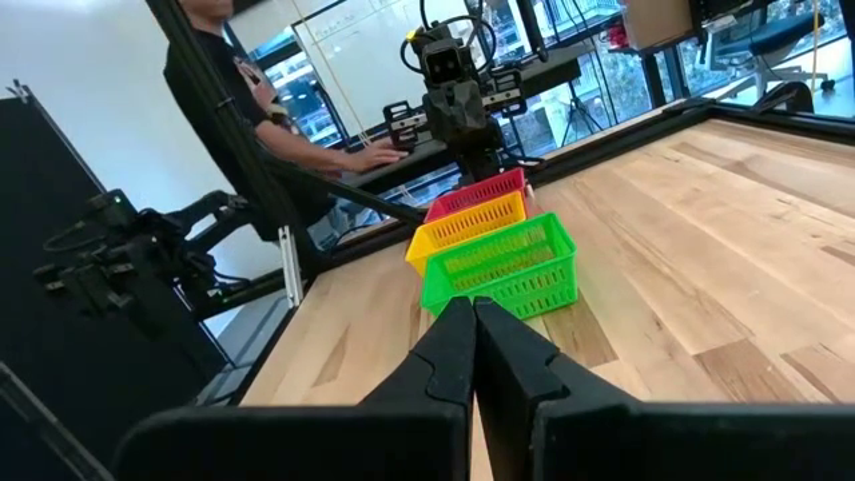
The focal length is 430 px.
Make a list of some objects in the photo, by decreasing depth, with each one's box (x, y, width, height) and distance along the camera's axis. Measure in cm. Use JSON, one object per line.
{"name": "black tripod", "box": [561, 82, 42, 65], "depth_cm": 353.6}
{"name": "whiteboard", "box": [294, 0, 174, 135], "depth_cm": 309.5}
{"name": "office chair", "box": [716, 12, 118, 88], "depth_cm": 264.5}
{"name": "yellow plastic basket", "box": [406, 191, 120, 86], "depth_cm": 60.4}
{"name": "green plastic basket", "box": [421, 212, 157, 107], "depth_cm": 38.4}

